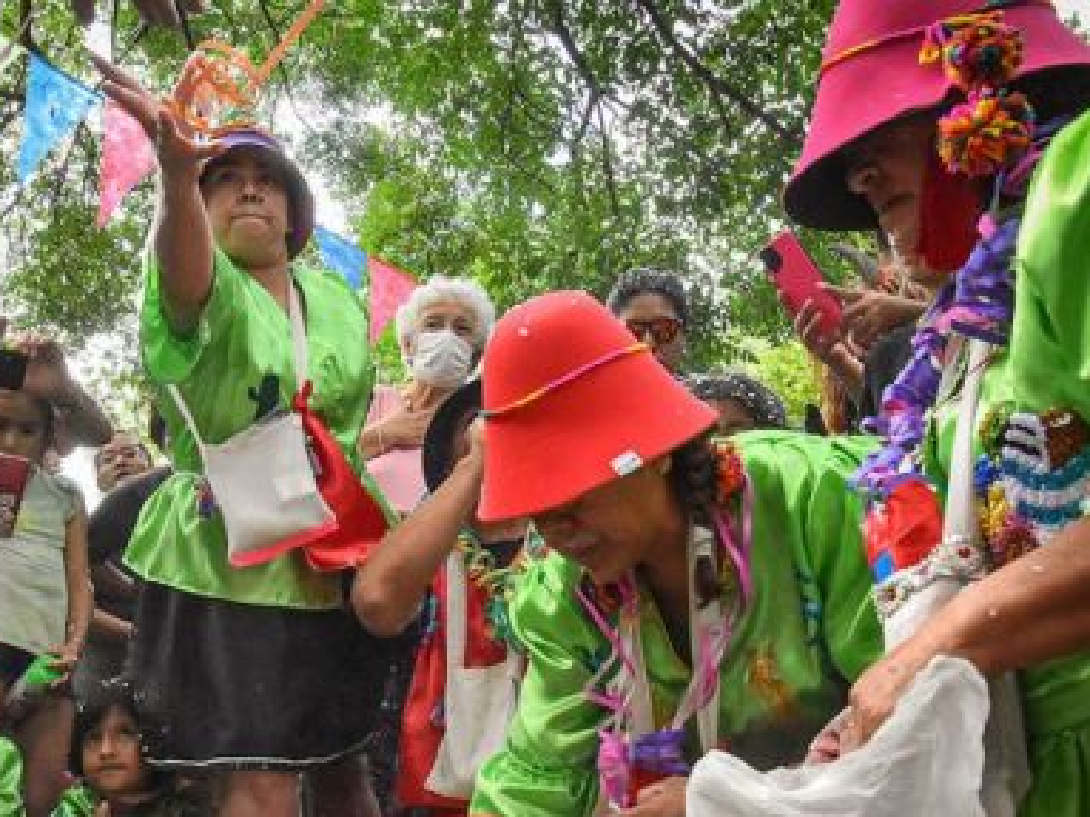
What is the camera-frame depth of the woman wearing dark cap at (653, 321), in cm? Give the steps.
Edge pixels: (610, 290), (685, 366)
Physical size across the view ≈ 28.1 cm
Size in the image = sqrt((685 - 610)^2 + (366 - 290)^2) = 107 px
Focal length ≈ 1530 px
Distance from the camera = focal length * physical size / size in the image = 1530 * 28.1 / 107 = 401.8 cm
